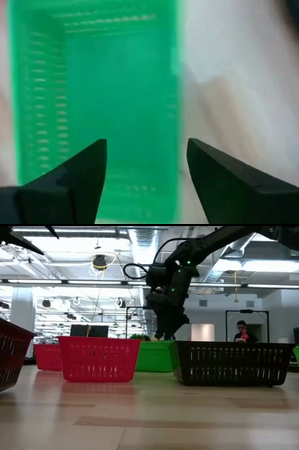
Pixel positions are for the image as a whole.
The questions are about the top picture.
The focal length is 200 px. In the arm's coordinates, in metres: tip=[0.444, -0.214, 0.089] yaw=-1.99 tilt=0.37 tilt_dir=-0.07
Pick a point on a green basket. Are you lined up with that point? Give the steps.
Green basket: at (95, 93)
Spot straight below the gripper: (150, 129)
Error right in the picture: about -0.057 m
Error up in the picture: about 0.036 m
Picture right, in the arm's axes = (cos(yaw), sin(yaw)) = (cos(-1.99), sin(-1.99)) = (-0.407, -0.913)
Picture up, in the arm's axes = (-sin(yaw), cos(yaw)) = (0.913, -0.407)
Move = error right * picture right + error up * picture up = -0.057 * (-0.407, -0.913) + 0.036 * (0.913, -0.407) = (0.056, 0.037) m
New position = tip + move = (0.444, -0.214) + (0.056, 0.037) = (0.500, -0.177) m
Length of the move = sqrt(0.056^2 + 0.037^2) = 0.067 m
Lined up (within 0.02 m)? 0.067 >= 0.02, so no
